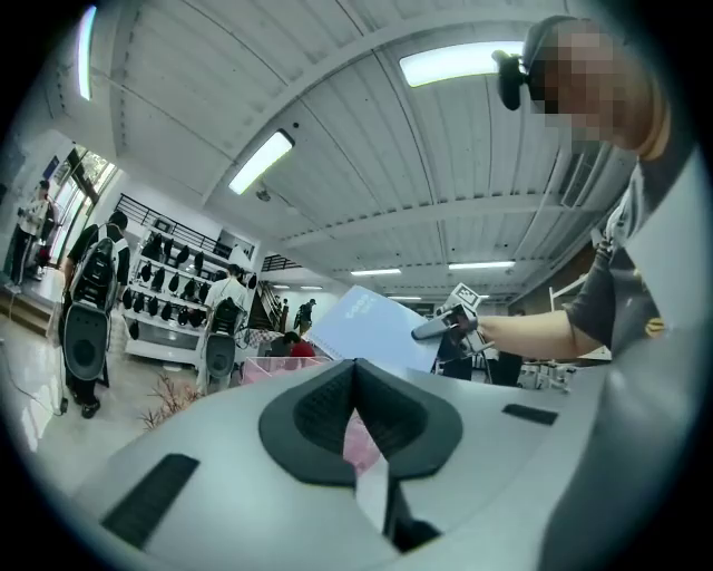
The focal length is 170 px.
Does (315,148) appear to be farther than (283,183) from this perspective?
No

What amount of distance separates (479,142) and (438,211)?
1.08m

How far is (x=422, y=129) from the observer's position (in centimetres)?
126.6

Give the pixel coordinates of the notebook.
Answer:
(362, 329)

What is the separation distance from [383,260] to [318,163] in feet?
9.46

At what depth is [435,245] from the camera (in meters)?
3.25

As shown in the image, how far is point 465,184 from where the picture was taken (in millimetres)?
1759

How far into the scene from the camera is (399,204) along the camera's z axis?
2.39 meters

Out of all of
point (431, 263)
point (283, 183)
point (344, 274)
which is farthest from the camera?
point (344, 274)

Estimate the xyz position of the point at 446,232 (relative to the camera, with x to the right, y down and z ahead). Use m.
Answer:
(1.576, -0.863, 2.757)

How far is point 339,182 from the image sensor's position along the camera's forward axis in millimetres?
2136

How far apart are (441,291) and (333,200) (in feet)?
14.92

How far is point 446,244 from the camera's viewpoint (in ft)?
10.23

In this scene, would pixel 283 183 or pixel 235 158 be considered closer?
pixel 235 158

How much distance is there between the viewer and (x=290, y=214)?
118.27 inches

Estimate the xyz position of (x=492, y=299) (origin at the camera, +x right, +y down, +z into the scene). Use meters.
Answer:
(4.436, 0.627, 4.659)

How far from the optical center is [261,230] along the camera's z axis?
3.60m

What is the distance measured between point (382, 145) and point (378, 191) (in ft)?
2.32
